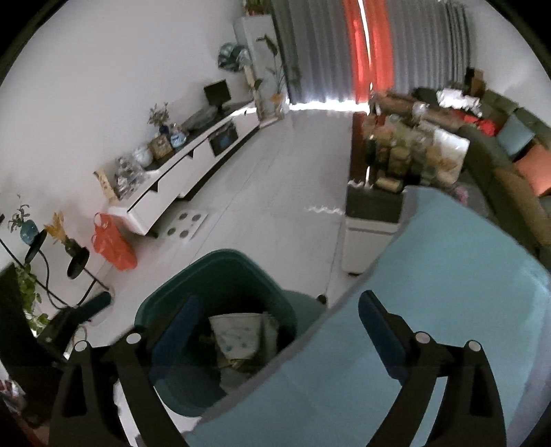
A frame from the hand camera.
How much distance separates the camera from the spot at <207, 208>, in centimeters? Around 152.1 centimeters.
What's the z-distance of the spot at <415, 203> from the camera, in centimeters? Around 22.9 centimeters.
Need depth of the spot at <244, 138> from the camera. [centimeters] Around 229.2 centimeters.
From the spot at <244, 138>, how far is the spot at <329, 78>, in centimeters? Around 177.1 centimeters.
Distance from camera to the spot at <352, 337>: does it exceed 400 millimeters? Nope.
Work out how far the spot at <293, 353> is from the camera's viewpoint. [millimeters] Around 150 millimeters.
